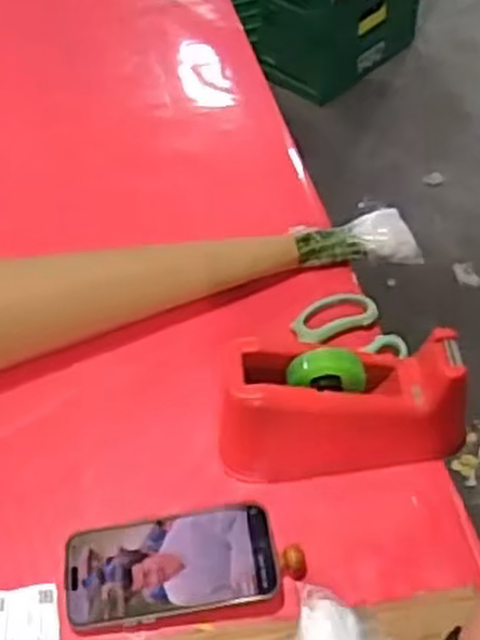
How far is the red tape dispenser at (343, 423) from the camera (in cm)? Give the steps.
Edge pixels: (220, 412), (467, 398)
Actual span across the line of sight ≈ 20.1 cm
Apparent span = √((467 − 220)² + (412 − 398)²) = 247 px
Focal length ≈ 840 px
Depth = focal length × actual span / apparent span = 840 × 20.1 / 247 = 68.4 cm
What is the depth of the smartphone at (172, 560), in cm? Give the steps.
Edge pixels: (63, 586), (274, 548)
Actual span across the line of sight ≈ 16.5 cm
Apparent span = √((274 − 63)² + (586 − 548)²) = 214 px
Depth = focal length × actual span / apparent span = 840 × 16.5 / 214 = 64.8 cm
